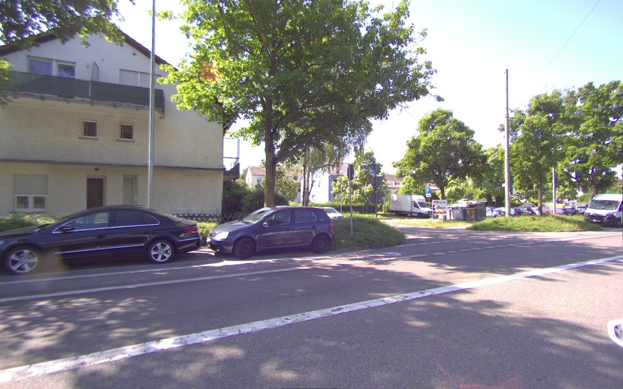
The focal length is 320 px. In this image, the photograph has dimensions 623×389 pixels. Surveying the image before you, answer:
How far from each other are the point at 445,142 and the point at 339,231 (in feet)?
57.1

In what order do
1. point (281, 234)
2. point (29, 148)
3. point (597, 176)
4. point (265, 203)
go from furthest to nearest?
point (597, 176) > point (29, 148) > point (265, 203) > point (281, 234)

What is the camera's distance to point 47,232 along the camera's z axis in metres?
7.17

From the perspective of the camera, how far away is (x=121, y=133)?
1876 cm

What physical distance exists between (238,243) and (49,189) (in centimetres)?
1239

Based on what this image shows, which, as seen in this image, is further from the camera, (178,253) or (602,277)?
(178,253)

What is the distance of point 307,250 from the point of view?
1053cm

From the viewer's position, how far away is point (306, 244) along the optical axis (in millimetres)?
10398

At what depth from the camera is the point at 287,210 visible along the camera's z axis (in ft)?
33.7

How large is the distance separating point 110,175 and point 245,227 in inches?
436

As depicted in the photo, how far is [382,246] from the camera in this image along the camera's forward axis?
11.6 m

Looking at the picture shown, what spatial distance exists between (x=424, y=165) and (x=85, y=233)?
24324 millimetres

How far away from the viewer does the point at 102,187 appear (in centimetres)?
1617

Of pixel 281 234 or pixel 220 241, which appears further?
pixel 281 234

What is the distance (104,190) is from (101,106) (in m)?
4.07

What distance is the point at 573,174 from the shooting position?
29547 mm

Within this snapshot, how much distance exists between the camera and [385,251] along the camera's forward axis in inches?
394

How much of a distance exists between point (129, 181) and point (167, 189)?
184cm

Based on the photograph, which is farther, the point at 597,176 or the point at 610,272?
the point at 597,176

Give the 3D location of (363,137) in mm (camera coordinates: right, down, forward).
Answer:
(3549, -4012, 22647)

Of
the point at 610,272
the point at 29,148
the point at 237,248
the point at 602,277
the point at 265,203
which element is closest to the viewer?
the point at 602,277

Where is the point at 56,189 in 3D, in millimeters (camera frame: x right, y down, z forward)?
(-12487, -349, 15477)

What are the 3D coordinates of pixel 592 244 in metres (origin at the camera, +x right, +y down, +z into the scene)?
(9.86, 1.61, 11.32)
